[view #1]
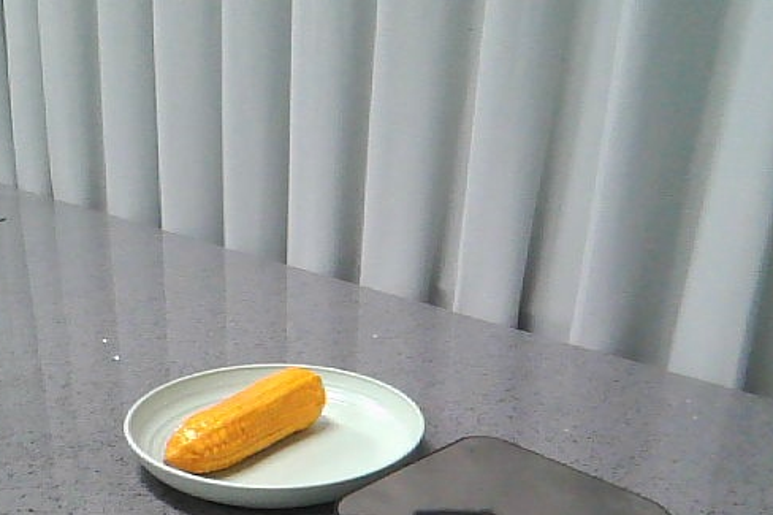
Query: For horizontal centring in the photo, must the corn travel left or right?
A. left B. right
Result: B. right
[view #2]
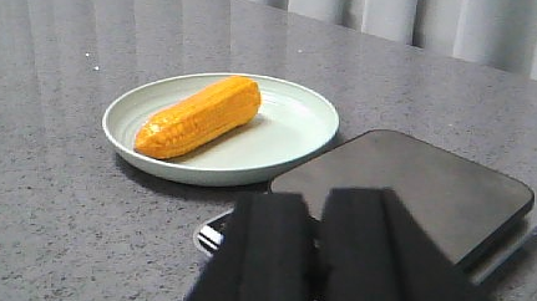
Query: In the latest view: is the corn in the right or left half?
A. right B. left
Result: B. left
